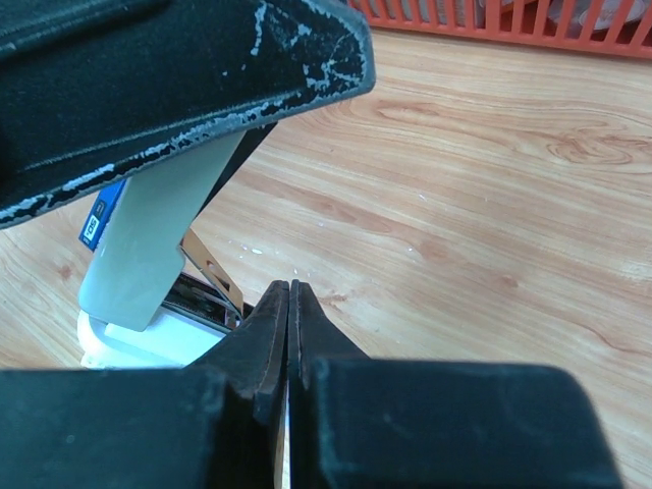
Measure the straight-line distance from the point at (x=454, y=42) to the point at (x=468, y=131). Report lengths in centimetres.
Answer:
8.8cm
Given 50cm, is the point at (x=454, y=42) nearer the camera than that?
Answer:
Yes
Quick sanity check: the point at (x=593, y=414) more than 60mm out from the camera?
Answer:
No
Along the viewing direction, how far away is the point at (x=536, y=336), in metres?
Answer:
0.259m
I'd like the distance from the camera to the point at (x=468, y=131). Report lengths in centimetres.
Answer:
32.3cm
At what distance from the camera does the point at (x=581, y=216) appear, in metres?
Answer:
0.278m
